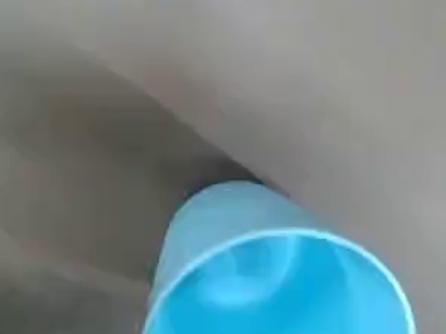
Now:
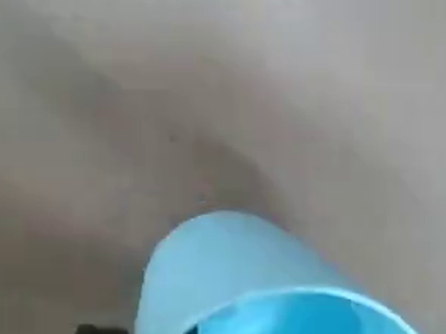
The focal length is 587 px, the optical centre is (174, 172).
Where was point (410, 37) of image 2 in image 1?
[298, 13]
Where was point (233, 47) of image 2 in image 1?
[77, 30]
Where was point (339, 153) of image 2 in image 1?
[220, 160]
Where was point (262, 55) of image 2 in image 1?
[115, 39]
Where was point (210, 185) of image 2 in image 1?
[62, 206]
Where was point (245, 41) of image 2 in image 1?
[92, 22]
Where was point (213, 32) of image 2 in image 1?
[50, 11]
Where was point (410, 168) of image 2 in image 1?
[307, 175]
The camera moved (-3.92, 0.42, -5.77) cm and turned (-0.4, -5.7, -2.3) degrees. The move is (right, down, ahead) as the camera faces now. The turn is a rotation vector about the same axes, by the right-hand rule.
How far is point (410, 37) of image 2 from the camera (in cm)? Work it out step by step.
Match in image 1: (298, 13)
Lens distortion: small
Without the rotation = (298, 13) rotated by (0.4, 5.7, 2.3) degrees = (367, 11)
Parallax in x = 367 - 410 = -43 px
Pixels from centre = 367 - 174 = 193 px
Depth = (focal length * move right - pixels from centre * move ahead) / parallax = (587 * (-3.92) - 193 * (-5.77)) / (-43) = (-2301.04 - (-1113.61)) / (-43) = -1187.43 / (-43) = 27.6 cm
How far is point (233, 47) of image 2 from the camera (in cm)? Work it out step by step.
Match in image 1: (77, 30)
Lens distortion: small
Without the rotation = (77, 30) rotated by (0.4, 5.7, 2.3) degrees = (142, 25)
Parallax in x = 142 - 233 = -91 px
Pixels from centre = 142 - 174 = -32 px
Depth = (focal length * move right - pixels from centre * move ahead) / parallax = (587 * (-3.92) - (-32) * (-5.77)) / (-91) = (-2301.04 - 184.64) / (-91) = -2485.68 / (-91) = 27.3 cm
